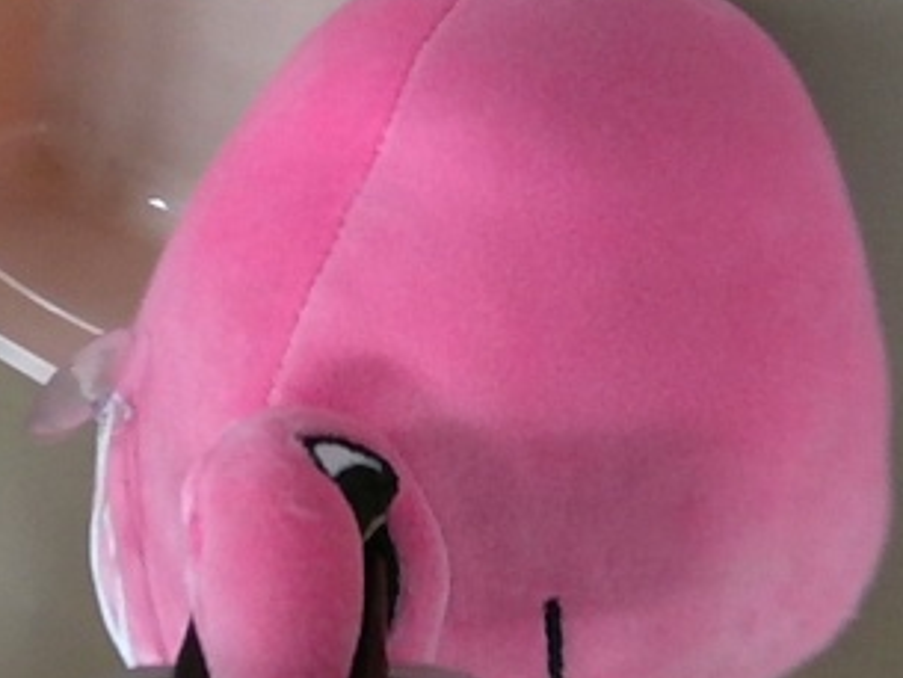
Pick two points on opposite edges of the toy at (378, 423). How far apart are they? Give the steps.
True span: about 13.7 cm
Edge pixels: (95, 537), (854, 234)
Apparent span = sqrt((854 - 95)^2 + (537 - 234)^2) = 817 px
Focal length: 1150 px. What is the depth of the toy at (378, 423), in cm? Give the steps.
Depth = focal length * true span / apparent span = 1150 * 13.7 / 817 = 19.3 cm
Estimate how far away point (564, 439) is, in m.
0.164
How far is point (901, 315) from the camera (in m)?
0.447
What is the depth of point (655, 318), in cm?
17.2
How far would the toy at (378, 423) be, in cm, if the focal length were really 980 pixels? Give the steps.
Depth = focal length * true span / apparent span = 980 * 13.7 / 817 = 16.4 cm
